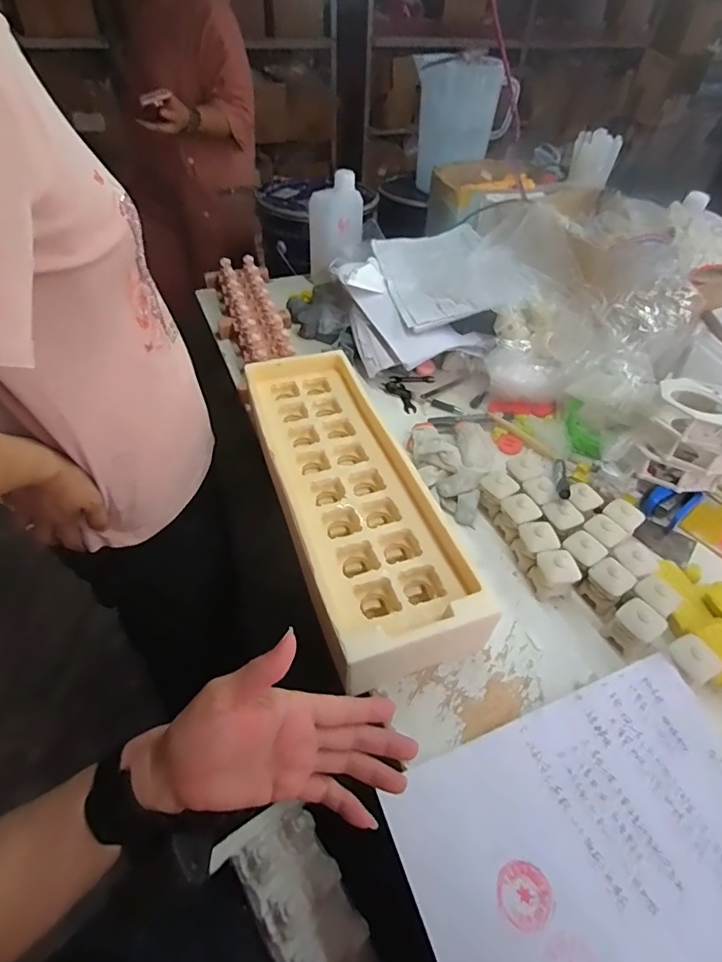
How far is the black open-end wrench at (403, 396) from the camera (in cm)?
81.9
